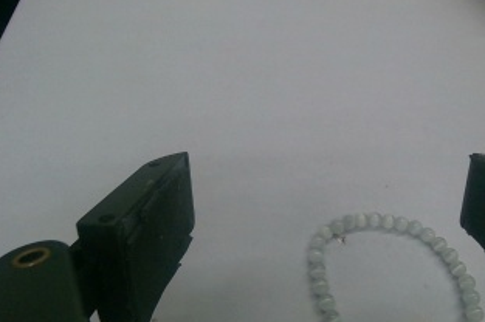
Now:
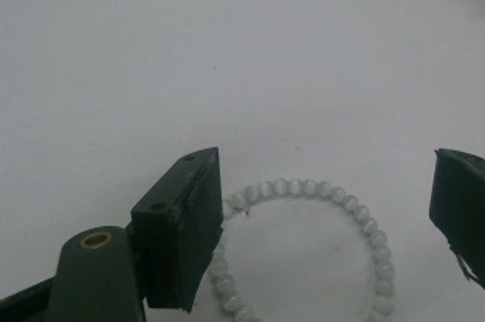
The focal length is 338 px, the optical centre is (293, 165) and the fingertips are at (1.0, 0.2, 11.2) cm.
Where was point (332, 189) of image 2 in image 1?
[422, 229]
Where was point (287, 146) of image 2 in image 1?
[378, 183]
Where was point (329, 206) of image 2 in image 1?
[418, 245]
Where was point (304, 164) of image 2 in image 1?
[395, 202]
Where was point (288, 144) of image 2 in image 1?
[379, 182]
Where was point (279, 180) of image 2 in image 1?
[374, 213]
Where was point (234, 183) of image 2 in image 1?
[332, 211]
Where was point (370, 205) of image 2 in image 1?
[459, 250]
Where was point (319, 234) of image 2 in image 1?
[410, 270]
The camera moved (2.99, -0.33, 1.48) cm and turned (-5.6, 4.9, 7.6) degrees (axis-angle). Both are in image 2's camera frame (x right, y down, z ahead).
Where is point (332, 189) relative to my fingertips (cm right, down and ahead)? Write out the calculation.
In image 1: (422, 229)
Lens distortion: small
Without the rotation = (422, 229) rotated by (5.6, -4.9, -7.6) degrees = (394, 179)
Parallax in x = 394 - 332 = 62 px
Pixels from centre = 394 - 293 = 101 px
Depth = (focal length × move right - pixels from centre × move ahead) / parallax = (338 × 2.99 - 101 × 1.48) / 62 = (1010.62 - 149.48) / 62 = 861.14 / 62 = 13.9 cm
Right of the camera = (x - centre x) × depth / focal length = (332 - 293) × 13.9 / 338 = 1.6 cm
Down from the camera = (y - centre y) × depth / focal length = (189 - 165) × 13.9 / 338 = 1.0 cm
From the fingertips = (right, down, depth) - fingertips = (1.6, 1.0, 13.9) - (1.0, 0.2, 11.2) = (0.6, 0.8, 2.7) cm
Is that point where the fingertips would close? no
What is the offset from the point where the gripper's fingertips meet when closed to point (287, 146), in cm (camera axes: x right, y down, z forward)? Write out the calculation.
In image 1: (378, 183)
Lens distortion: small
Without the rotation = (378, 183) rotated by (5.6, -4.9, -7.6) degrees = (347, 141)
Parallax in x = 347 - 287 = 60 px
Pixels from centre = 347 - 293 = 54 px
Depth = (focal length × move right - pixels from centre × move ahead) / parallax = (338 × 2.99 - 54 × 1.48) / 60 = (1010.62 - 79.92) / 60 = 930.7 / 60 = 15.5 cm
Right of the camera = (x - centre x) × depth / focal length = (287 - 293) × 15.5 / 338 = -0.3 cm
Down from the camera = (y - centre y) × depth / focal length = (146 - 165) × 15.5 / 338 = -0.9 cm
From the fingertips = (right, down, depth) - fingertips = (-0.3, -0.9, 15.5) - (1.0, 0.2, 11.2) = (-1.3, -1.1, 4.3) cm
Is that point where the fingertips would close? no
